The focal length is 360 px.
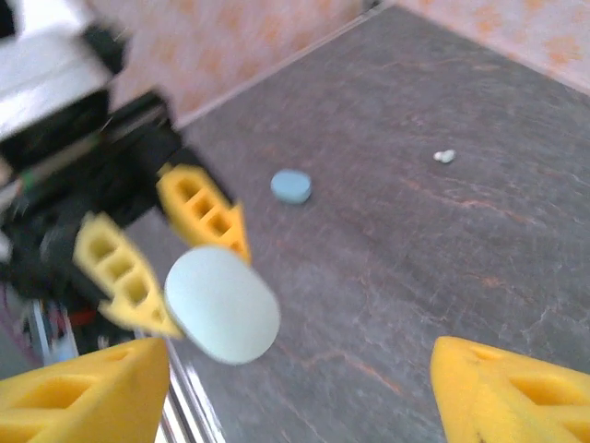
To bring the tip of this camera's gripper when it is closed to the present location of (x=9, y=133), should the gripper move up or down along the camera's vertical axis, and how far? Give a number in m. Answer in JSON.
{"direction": "up", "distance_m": 0.060}

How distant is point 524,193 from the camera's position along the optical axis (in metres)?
0.477

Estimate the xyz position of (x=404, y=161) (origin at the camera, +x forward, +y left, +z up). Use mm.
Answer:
(541, -159, 86)

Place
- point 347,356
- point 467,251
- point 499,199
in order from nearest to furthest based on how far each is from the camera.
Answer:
point 347,356
point 467,251
point 499,199

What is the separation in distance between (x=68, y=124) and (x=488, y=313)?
43.1 centimetres

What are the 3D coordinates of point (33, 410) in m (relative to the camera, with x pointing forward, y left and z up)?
(0.060, 0.045, -0.032)

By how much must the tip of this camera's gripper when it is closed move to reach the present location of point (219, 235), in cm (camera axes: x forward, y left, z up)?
(8.8, 4.0, 2.7)

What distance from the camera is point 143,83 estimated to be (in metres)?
0.677

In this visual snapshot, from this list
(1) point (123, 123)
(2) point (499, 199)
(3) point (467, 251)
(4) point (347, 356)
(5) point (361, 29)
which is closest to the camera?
(1) point (123, 123)

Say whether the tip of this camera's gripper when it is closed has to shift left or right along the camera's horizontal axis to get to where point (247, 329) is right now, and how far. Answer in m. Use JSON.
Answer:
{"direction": "left", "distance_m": 0.024}

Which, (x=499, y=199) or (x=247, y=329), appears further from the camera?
(x=499, y=199)

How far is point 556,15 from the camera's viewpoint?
0.537 meters

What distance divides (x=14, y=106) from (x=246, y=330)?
118 millimetres

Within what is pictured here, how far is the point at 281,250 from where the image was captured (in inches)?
19.58

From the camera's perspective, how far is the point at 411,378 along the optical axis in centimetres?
38.5

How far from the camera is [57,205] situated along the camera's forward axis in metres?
0.159

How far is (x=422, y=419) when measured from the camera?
0.363 metres

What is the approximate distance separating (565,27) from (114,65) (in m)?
0.661

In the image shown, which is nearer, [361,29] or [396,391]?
[396,391]

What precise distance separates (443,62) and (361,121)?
20.2 centimetres

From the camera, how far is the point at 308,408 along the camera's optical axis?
38.7 centimetres

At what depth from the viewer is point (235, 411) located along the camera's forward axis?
0.399 meters

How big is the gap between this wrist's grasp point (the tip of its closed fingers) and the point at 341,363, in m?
0.341

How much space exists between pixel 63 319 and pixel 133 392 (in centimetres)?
53.0

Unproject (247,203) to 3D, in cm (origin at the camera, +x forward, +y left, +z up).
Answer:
(55.1, 7.8, 2.3)

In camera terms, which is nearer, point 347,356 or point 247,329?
point 247,329

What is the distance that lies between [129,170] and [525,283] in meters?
0.432
